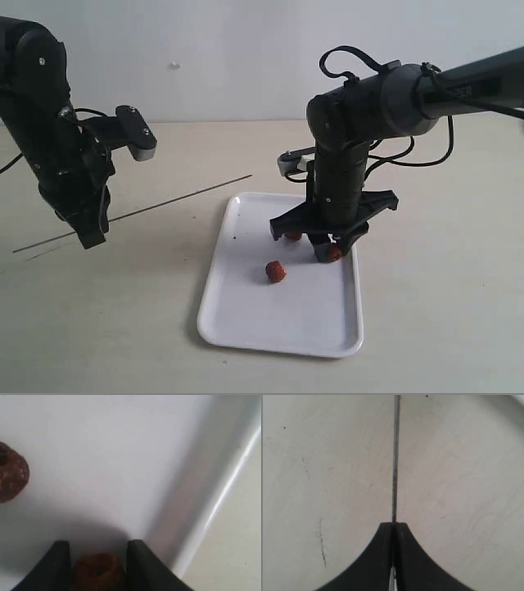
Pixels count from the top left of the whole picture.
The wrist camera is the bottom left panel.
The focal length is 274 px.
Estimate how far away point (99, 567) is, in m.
0.115
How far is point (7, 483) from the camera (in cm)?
9.4
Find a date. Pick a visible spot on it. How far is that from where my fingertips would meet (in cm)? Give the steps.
Where the fingertips would meet: at (99, 561), depth ≈ 12.0 cm
Date: at (98, 585), depth ≈ 10.9 cm
Ahead = object depth − fingertip depth = 10.9 − 12.0 = -1.1 cm
Right of the fingertips ≈ -0.1 cm
Down from the fingertips ≈ 0.6 cm
Distance = √(ahead² + right² + down²) = √((-1.1)² + (-0.1)² + 0.6²) = 1.3 cm
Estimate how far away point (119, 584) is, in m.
0.111
